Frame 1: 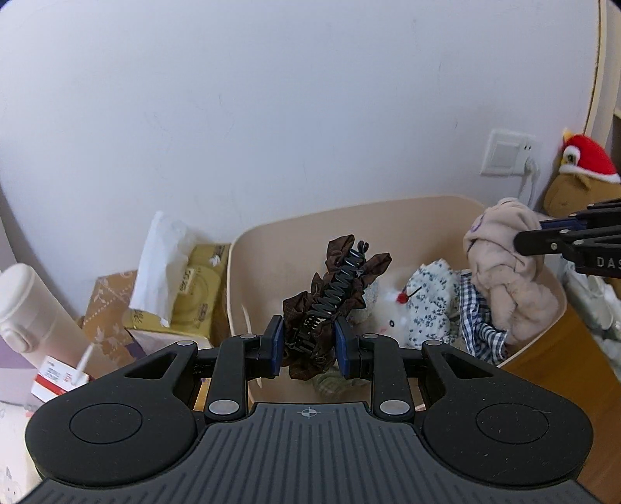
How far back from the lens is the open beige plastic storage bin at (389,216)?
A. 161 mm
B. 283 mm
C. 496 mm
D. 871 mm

B. 283 mm

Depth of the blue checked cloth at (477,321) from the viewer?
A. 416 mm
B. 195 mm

B. 195 mm

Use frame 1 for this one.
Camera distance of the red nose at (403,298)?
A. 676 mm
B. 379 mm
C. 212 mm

C. 212 mm

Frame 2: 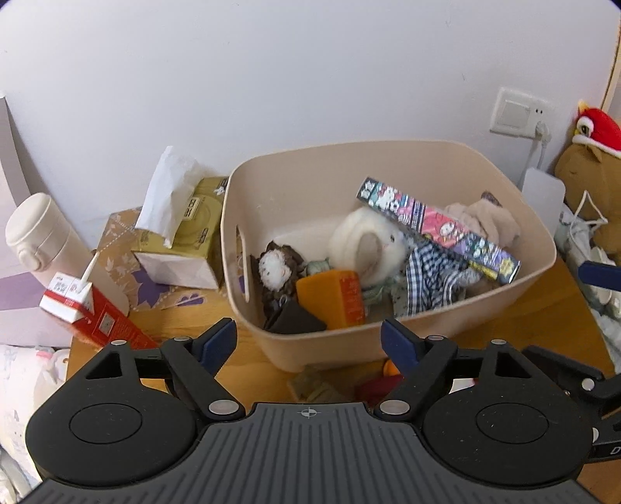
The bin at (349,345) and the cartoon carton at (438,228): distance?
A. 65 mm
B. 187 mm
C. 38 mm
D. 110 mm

D. 110 mm

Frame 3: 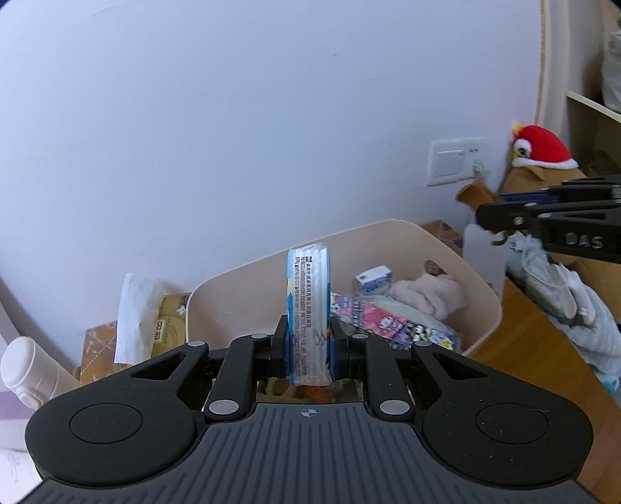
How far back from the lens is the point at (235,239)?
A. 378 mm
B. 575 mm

A. 378 mm

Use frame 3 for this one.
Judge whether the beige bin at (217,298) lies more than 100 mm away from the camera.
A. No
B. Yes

B. Yes

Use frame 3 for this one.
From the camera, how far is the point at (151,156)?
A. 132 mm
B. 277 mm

B. 277 mm

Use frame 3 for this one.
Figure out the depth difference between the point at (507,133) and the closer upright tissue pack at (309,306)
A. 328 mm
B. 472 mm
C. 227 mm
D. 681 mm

A. 328 mm

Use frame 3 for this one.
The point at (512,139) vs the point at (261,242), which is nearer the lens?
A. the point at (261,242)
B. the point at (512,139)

A. the point at (261,242)

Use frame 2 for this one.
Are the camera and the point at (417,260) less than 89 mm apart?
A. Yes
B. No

B. No

